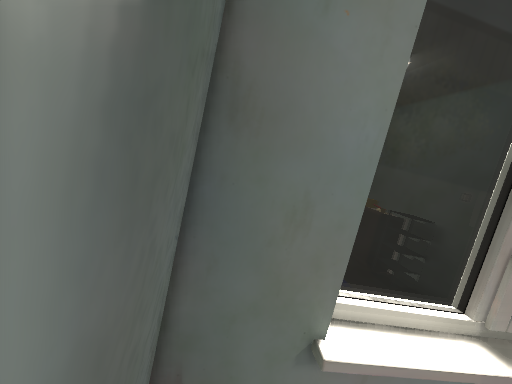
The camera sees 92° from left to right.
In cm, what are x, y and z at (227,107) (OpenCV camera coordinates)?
(-5.3, -15.8, 46.1)

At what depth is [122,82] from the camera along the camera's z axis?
95mm

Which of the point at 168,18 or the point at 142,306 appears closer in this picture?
the point at 168,18

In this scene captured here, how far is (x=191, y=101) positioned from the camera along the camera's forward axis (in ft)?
0.926

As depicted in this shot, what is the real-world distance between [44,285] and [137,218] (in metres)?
0.088

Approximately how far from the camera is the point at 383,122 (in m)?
0.512

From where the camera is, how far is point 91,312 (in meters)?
0.114

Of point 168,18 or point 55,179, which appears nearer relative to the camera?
point 55,179

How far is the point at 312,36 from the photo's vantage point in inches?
18.22

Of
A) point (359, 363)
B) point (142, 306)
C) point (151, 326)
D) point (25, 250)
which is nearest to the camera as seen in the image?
point (25, 250)

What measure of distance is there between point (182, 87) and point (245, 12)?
32.4cm

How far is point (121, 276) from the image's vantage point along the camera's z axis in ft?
0.493

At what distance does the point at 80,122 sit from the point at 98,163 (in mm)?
20

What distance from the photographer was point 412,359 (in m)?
0.586

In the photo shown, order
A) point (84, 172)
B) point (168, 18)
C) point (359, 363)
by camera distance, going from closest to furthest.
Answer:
point (84, 172) → point (168, 18) → point (359, 363)

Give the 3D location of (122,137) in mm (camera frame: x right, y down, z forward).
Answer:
(-58, -24, 107)

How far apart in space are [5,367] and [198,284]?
18.69 inches

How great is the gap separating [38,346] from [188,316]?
498 millimetres

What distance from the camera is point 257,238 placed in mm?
513

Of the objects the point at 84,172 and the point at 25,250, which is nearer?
the point at 25,250

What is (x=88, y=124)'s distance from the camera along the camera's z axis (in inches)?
3.06

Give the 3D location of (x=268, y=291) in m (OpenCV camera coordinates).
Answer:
(0.027, 0.217, 0.538)

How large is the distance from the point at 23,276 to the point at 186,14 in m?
0.183
